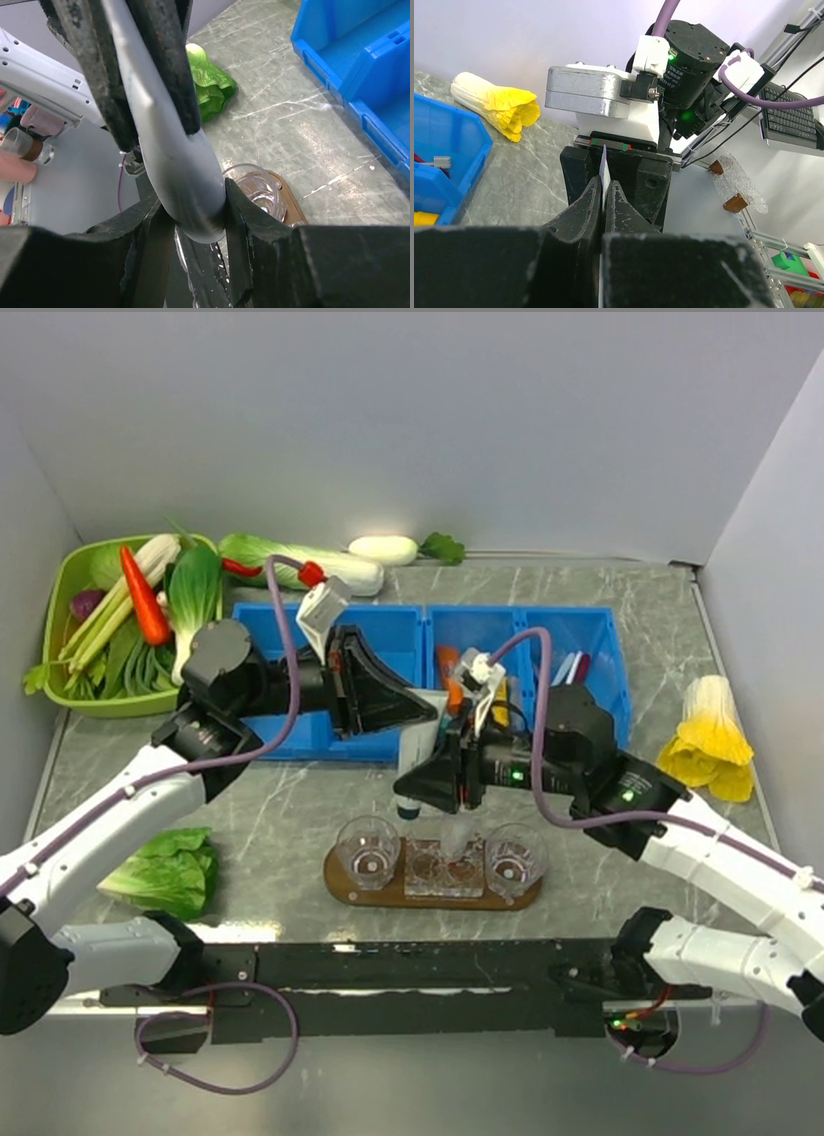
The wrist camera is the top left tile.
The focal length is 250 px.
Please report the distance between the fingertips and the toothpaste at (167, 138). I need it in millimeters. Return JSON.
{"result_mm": 82}
